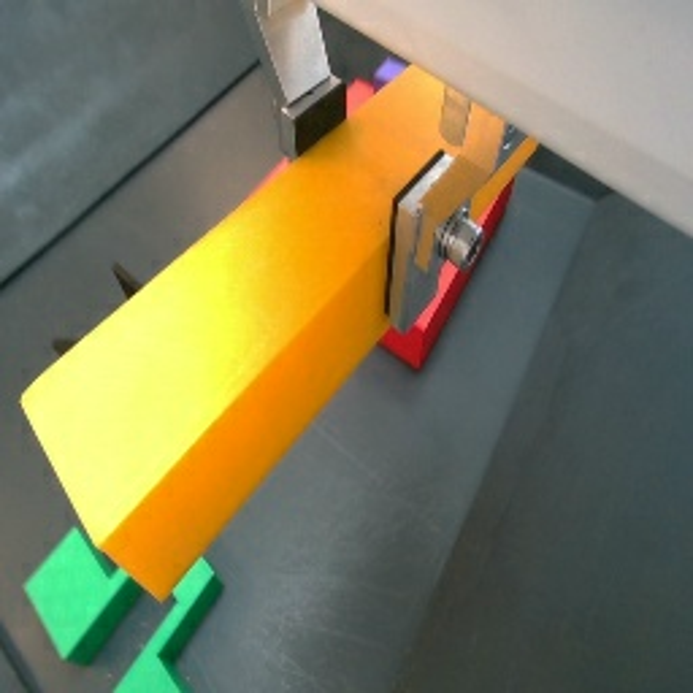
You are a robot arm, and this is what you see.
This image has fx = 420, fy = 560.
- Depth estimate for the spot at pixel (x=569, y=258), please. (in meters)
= 0.487
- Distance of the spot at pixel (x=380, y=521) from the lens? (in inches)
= 14.3
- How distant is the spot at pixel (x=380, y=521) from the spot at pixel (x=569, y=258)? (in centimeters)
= 32.5
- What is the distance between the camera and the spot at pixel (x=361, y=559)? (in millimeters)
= 351
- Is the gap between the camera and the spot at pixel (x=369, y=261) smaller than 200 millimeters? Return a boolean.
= true
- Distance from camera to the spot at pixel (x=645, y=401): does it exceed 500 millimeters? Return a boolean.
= false
